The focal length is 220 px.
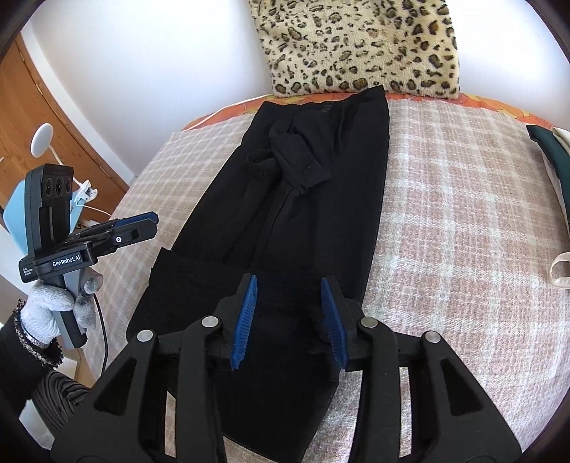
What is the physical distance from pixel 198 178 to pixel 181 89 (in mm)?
516

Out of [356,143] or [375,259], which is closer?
[375,259]

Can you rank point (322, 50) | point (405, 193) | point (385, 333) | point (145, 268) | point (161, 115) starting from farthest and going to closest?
point (161, 115), point (322, 50), point (145, 268), point (405, 193), point (385, 333)

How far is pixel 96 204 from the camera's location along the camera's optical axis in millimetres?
1070

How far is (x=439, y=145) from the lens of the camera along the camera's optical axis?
18.3 cm

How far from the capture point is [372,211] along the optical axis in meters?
0.161

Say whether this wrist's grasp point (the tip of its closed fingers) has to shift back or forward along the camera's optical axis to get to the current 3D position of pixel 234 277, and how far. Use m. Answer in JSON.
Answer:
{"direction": "forward", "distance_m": 0.041}

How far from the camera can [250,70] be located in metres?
0.445

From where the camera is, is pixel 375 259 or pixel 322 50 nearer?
pixel 375 259

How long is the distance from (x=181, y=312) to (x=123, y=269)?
169mm

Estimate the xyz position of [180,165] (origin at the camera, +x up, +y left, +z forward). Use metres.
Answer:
(0.116, 0.201, 0.376)

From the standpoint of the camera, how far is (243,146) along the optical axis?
0.956 feet

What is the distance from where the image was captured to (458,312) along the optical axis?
101 mm

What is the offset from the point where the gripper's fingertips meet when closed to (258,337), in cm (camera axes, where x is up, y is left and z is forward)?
(-3.7, 2.0, 0.4)

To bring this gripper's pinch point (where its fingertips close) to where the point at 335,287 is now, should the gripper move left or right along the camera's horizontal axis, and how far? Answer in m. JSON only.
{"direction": "right", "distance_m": 0.022}

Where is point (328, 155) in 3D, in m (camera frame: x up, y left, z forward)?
(0.073, -0.043, 0.217)

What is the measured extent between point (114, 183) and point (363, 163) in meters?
1.693

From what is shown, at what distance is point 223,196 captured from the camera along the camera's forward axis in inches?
9.45

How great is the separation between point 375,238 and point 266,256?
84 mm

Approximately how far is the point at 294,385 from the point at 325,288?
68 millimetres

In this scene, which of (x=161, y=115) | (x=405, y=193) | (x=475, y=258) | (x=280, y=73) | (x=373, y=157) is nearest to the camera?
(x=475, y=258)

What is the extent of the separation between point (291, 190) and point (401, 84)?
0.851 ft

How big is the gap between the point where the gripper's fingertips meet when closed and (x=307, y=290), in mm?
19

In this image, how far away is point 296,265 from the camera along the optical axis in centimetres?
15.8

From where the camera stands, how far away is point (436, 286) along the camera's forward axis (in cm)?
11.9

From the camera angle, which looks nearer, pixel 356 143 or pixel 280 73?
pixel 356 143

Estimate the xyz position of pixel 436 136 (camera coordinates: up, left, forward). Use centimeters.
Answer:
(10.1, -16.8, 19.2)
